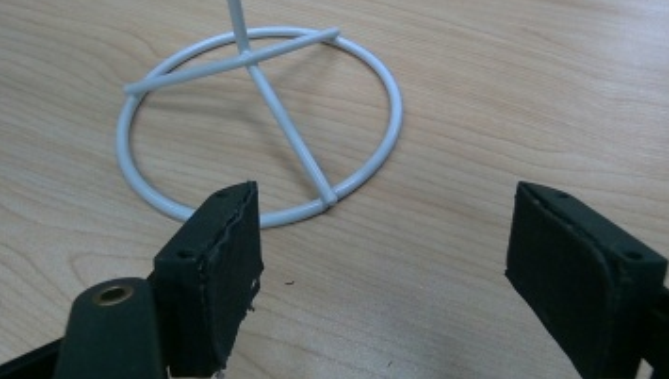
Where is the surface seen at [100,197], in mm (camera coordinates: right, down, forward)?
(-99, 3, 176)

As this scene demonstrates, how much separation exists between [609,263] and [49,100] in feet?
0.822

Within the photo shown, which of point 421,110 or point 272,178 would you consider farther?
point 421,110

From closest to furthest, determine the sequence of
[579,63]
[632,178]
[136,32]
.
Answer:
[632,178], [579,63], [136,32]

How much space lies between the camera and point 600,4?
9.90 inches

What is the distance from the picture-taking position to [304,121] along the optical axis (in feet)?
0.649

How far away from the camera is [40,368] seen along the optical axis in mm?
62

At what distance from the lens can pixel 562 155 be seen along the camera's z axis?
0.585 feet

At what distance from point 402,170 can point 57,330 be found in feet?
0.461

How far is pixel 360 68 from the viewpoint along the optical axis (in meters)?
0.220

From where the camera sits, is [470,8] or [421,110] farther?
[470,8]

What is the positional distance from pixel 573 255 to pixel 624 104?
166 millimetres

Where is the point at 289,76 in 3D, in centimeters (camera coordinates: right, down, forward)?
(-2.4, -6.0, 21.8)

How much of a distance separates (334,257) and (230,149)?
2.88 inches

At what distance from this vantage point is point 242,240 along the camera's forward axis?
8.5cm

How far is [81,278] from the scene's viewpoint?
155 millimetres

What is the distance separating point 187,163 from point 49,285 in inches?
2.70

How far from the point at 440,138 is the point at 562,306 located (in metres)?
0.118

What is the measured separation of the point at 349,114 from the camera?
7.86 inches

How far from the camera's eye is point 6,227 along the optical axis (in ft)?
0.558

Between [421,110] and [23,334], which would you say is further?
[421,110]

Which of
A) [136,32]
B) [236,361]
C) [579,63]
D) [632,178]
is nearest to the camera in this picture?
[236,361]

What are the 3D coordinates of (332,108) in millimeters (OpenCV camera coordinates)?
(-1, -40, 203)
